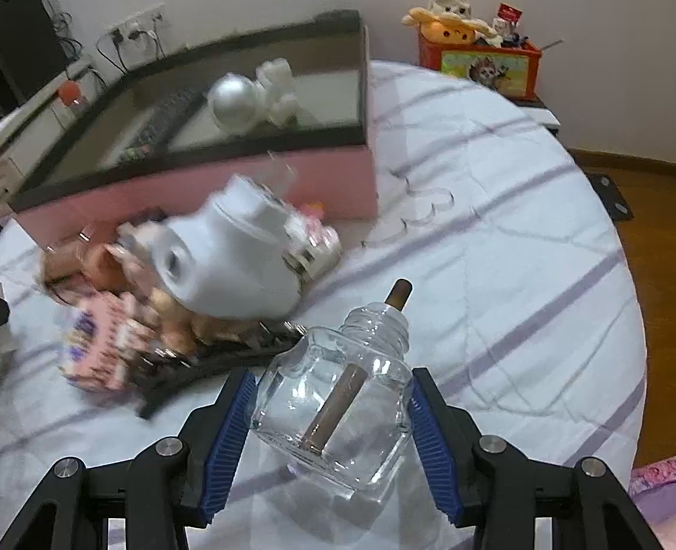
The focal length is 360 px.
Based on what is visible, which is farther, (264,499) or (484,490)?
(264,499)

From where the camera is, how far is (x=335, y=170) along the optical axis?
0.575 feet

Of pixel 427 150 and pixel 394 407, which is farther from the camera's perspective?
pixel 427 150

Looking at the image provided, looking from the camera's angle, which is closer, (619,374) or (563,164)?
(619,374)

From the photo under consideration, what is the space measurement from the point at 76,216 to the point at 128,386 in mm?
137

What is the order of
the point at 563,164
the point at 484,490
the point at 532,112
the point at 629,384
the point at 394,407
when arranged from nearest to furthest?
1. the point at 484,490
2. the point at 394,407
3. the point at 629,384
4. the point at 563,164
5. the point at 532,112

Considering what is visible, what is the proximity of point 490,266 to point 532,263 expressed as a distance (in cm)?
2.3

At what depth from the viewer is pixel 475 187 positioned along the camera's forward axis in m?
0.202

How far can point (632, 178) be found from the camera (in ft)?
3.879

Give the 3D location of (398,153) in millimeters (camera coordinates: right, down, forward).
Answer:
(41, -81, 231)

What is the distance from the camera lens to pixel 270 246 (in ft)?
0.462

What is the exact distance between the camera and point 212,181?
184 mm

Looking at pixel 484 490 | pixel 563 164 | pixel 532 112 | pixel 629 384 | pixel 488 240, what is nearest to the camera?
pixel 484 490

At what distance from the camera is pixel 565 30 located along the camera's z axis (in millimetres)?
829

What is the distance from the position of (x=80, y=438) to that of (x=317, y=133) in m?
0.193

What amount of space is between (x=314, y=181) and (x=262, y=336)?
82mm

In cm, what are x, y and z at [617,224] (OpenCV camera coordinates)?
(103.0, -19.5, 103.9)

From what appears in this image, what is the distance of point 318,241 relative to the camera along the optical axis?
0.552ft

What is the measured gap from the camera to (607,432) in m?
0.110

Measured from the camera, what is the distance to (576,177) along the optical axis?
0.202 m

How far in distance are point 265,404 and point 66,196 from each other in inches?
8.23

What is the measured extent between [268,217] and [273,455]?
92 mm

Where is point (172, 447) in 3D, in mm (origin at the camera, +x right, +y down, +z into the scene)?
(-38, 40, 71)
